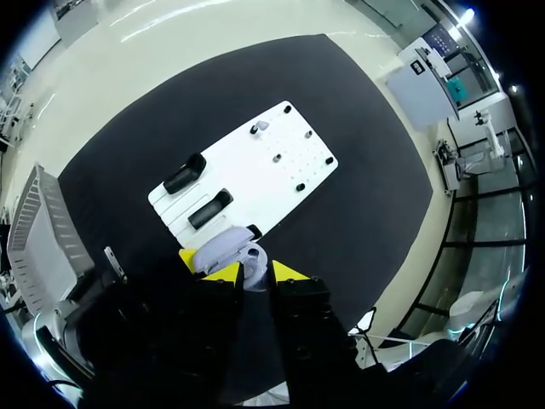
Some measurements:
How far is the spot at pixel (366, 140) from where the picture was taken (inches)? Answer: 14.0 inches
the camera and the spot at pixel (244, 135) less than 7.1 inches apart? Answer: No
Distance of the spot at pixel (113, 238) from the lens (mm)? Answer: 215 millimeters
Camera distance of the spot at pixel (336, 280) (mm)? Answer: 299 millimeters
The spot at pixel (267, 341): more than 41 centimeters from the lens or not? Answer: No
